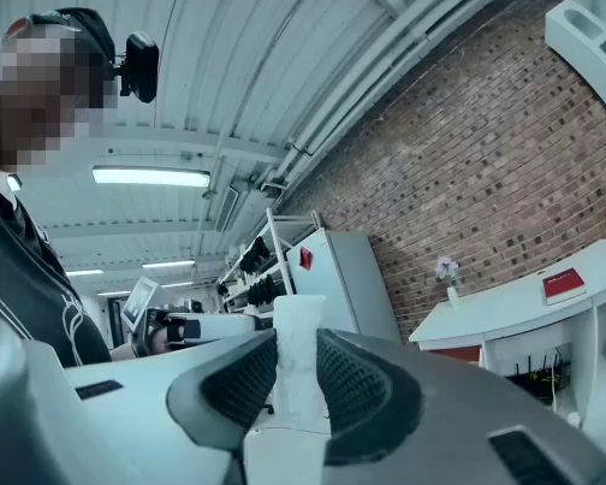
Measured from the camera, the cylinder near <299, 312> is 0.11 m away.
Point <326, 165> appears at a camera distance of 2.14 m.
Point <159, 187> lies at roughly 2.15 m from the camera.
